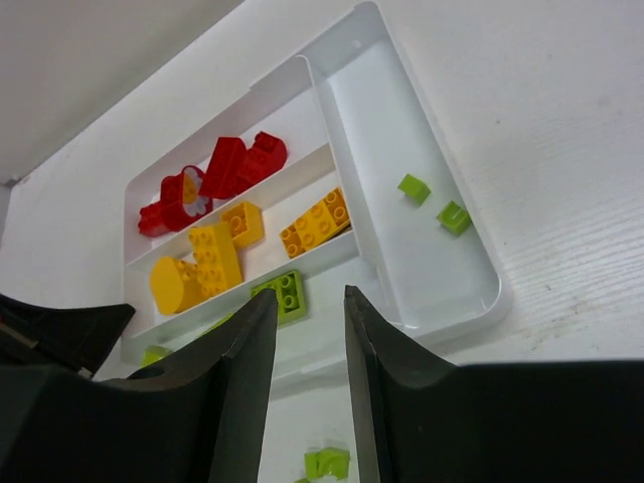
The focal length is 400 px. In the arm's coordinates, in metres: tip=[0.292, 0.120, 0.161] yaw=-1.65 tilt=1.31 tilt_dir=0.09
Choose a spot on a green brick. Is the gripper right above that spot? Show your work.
Green brick: at (455, 218)
Where the gripper would land: (433, 341)
Offset right in the picture ≈ 0.026 m
Offset up in the picture ≈ 0.078 m
Picture right, in the arm's axes = (cos(yaw), sin(yaw)) = (cos(-1.65), sin(-1.65)) = (-0.079, -0.997)
Picture up, in the arm's axes = (-sin(yaw), cos(yaw)) = (0.997, -0.079)
Move = offset right × picture right + offset up × picture up = 0.026 × (-0.079, -0.997) + 0.078 × (0.997, -0.079) = (0.076, -0.032) m
New position = tip + move = (0.292, 0.120) + (0.076, -0.032) = (0.368, 0.088) m
Distance to move = √(0.076² + (-0.032)²) = 0.082 m
Lined up (within 0.02 m)? 0.082 ≥ 0.02, so no
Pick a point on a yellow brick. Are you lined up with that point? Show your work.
Yellow brick: at (243, 216)
Where the gripper would land: (433, 341)
Offset right in the picture ≈ -0.154 m
Offset up in the picture ≈ 0.122 m
Picture right, in the arm's axes = (cos(yaw), sin(yaw)) = (cos(-1.65), sin(-1.65)) = (-0.079, -0.997)
Picture up, in the arm's axes = (-sin(yaw), cos(yaw)) = (0.997, -0.079)
Move = offset right × picture right + offset up × picture up = -0.154 × (-0.079, -0.997) + 0.122 × (0.997, -0.079) = (0.134, 0.144) m
New position = tip + move = (0.292, 0.120) + (0.134, 0.144) = (0.426, 0.264) m
Distance to move = √(0.134² + 0.144²) = 0.197 m
Lined up (within 0.02 m)? 0.197 ≥ 0.02, so no
